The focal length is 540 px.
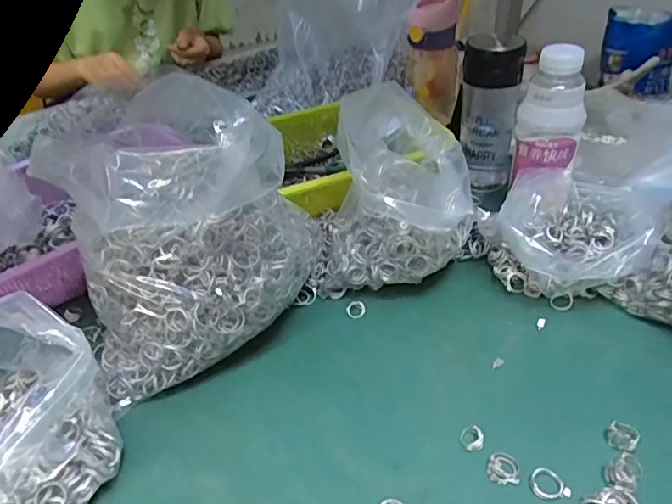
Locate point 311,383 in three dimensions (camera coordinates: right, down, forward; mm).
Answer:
(-21, 116, 475)

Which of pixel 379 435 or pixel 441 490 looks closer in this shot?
pixel 441 490

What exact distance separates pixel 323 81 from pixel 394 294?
46.7 centimetres

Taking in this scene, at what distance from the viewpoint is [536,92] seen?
1.801ft

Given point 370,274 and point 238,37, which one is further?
point 238,37

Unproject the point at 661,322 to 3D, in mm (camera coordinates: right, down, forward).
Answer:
(303, 66, 500)

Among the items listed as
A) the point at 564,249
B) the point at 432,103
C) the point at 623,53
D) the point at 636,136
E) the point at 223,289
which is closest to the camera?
the point at 223,289

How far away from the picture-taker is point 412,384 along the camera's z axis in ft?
1.546

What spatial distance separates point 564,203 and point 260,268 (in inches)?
12.94

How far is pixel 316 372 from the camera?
1.588 feet

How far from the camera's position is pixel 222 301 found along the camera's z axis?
0.427 metres

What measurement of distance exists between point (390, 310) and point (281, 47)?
0.612m

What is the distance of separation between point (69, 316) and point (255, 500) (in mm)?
291

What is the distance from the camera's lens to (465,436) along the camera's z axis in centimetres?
42.2

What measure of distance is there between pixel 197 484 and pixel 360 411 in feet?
0.458

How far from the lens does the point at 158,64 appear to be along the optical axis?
1104 millimetres

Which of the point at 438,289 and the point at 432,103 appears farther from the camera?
the point at 432,103

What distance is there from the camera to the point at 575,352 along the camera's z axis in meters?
0.481

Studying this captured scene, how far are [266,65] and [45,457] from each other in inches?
32.46

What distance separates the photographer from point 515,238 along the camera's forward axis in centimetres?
50.7

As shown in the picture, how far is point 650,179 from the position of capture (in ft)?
2.169

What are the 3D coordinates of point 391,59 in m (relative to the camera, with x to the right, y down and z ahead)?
(0.091, -0.315, 0.881)

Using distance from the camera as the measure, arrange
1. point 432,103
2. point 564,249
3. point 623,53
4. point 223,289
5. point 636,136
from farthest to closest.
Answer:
point 623,53, point 432,103, point 636,136, point 564,249, point 223,289
